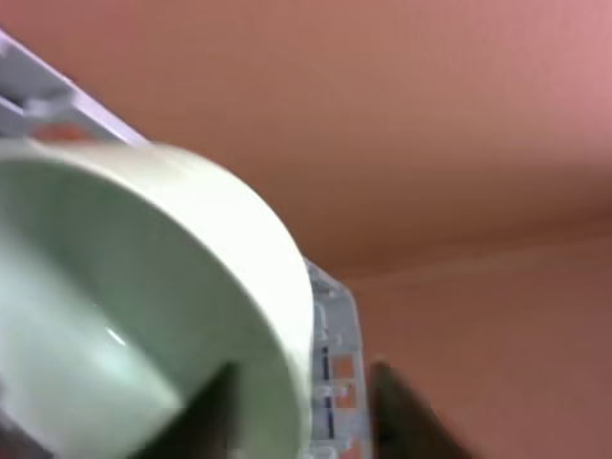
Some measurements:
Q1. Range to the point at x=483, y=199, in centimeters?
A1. 47.7 cm.

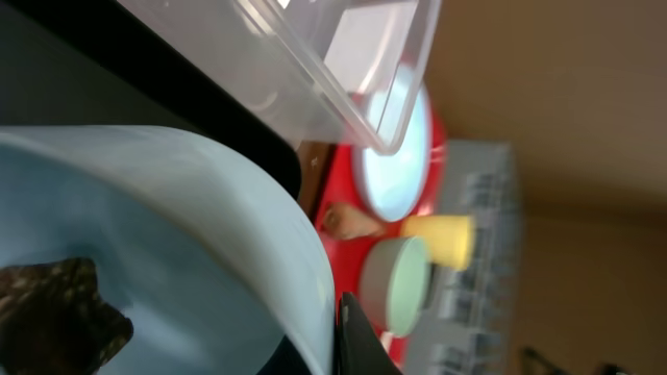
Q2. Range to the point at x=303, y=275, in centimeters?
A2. 7.8 cm.

